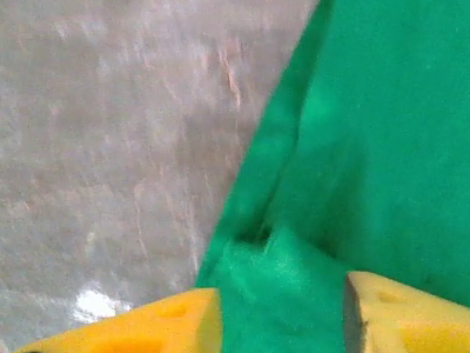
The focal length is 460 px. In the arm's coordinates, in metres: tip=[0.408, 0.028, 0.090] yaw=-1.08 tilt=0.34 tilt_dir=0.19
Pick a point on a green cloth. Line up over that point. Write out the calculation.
Green cloth: pixel (452, 144)
Going straight down, the gripper lands at: (260, 196)
Error right in the image: about 0.072 m
Error up in the image: about 0.017 m
Image right, in the arm's axes = (cos(yaw), sin(yaw)) = (cos(-1.08), sin(-1.08)) = (0.471, -0.882)
Image up, in the arm's axes = (-sin(yaw), cos(yaw)) = (0.882, 0.471)
Move = error right * image right + error up * image up = 0.072 * (0.471, -0.882) + 0.017 * (0.882, 0.471) = (0.049, -0.055) m
New position = tip + move = (0.408, 0.028) + (0.049, -0.055) = (0.457, -0.027) m
Distance to move = sqrt(0.049^2 + (-0.055)^2) = 0.074 m
Already lined up (within 0.02 m)? 0.074 >= 0.02, so no
